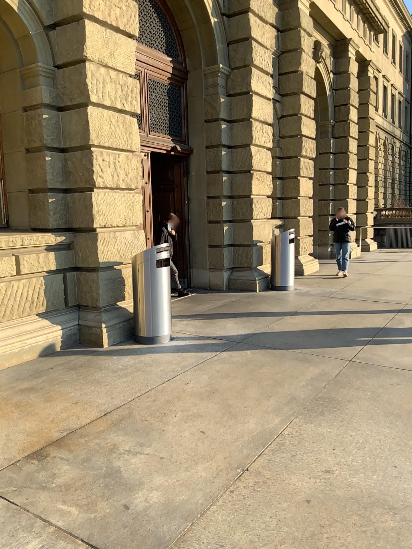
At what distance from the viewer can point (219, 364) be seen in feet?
16.1

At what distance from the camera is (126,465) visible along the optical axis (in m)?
3.02

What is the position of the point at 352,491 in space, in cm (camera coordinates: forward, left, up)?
(270, -87, -132)

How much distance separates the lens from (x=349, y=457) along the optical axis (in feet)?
10.0

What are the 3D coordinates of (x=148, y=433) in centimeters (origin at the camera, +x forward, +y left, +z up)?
(344, 43, -125)

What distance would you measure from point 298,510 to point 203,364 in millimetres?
2451

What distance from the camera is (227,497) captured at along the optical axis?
105 inches

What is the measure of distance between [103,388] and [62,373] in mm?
616

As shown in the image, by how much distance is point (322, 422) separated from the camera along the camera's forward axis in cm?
355

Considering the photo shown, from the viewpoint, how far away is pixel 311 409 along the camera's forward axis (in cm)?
379

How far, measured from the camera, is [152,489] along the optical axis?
109 inches

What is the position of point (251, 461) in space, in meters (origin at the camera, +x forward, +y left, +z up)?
(3.04, -0.31, -1.29)

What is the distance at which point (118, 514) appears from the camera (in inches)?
100.0

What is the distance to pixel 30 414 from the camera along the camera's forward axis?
146 inches

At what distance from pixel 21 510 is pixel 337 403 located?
2.54 metres
